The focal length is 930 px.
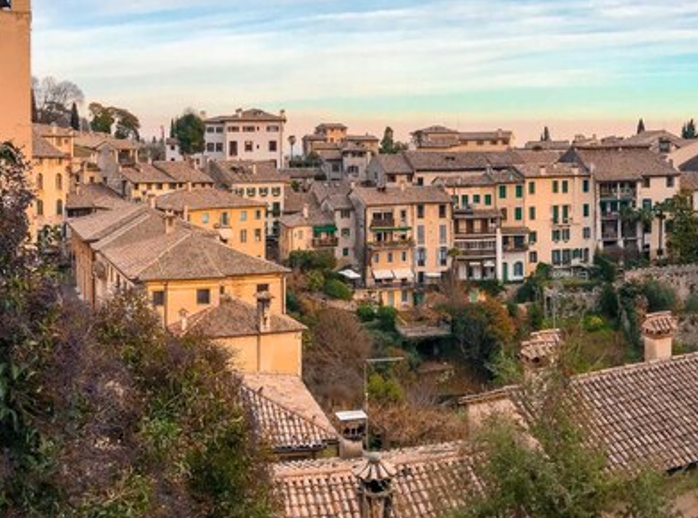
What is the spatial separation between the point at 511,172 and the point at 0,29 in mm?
36941

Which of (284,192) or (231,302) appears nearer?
(231,302)

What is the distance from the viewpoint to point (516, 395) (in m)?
9.93

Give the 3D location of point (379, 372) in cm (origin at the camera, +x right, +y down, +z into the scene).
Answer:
(152, 562, 4638)

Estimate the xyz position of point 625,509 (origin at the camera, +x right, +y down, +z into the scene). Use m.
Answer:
(2.57, 2.32, 8.66)

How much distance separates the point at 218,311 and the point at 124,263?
27.9 feet

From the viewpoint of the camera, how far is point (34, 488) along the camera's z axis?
6090 millimetres

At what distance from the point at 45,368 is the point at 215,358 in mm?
8021

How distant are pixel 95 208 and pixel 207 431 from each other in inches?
2042

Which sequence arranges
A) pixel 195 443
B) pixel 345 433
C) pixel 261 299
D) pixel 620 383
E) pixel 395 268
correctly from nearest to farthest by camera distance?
pixel 195 443 < pixel 620 383 < pixel 345 433 < pixel 261 299 < pixel 395 268

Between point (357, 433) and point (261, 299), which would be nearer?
point (357, 433)

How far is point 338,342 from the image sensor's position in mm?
46710

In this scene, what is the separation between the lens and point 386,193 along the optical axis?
202 feet

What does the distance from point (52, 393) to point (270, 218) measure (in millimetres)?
61899

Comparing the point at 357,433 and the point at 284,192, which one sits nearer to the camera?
the point at 357,433

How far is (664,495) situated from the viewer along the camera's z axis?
869 cm

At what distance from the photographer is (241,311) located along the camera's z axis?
95.1 ft

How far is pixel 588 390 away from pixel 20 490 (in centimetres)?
1097

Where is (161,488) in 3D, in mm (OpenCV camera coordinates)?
(-1880, 2300, 9508)

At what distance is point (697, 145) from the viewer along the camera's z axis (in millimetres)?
75176

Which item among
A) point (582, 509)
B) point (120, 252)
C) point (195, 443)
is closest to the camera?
point (582, 509)

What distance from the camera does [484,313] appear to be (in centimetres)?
5320

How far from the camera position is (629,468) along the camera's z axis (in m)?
10.4
